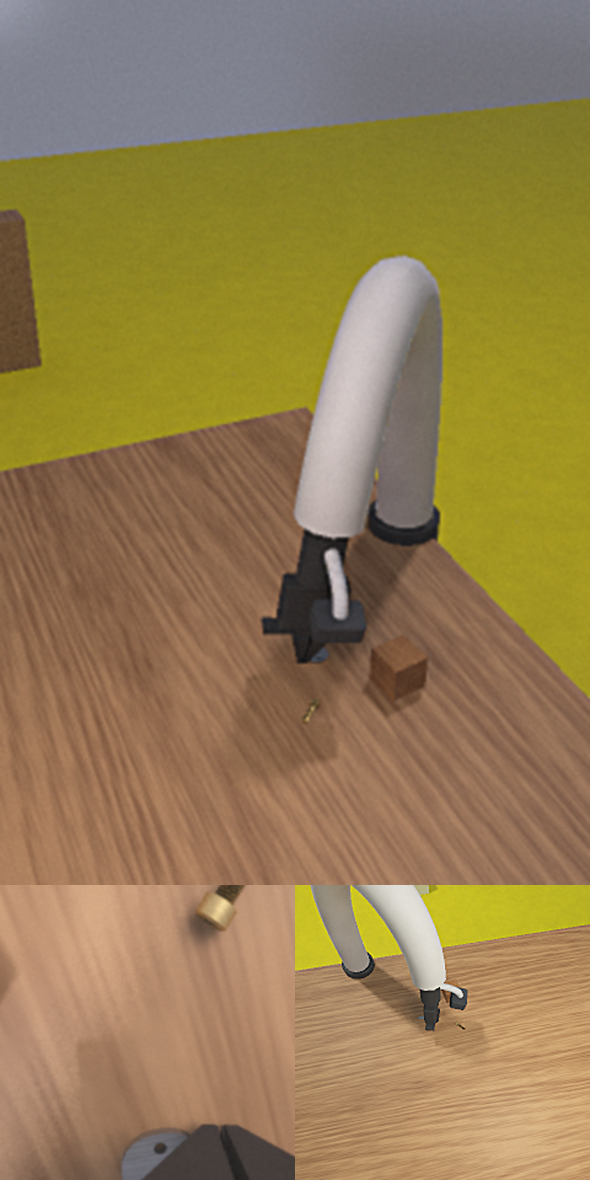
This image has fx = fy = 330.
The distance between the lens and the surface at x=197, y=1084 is 4 inches.
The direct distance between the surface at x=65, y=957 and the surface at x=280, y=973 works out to 2 inches.
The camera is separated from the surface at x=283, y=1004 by 4 inches.
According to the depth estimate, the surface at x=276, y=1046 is 4 inches from the camera.
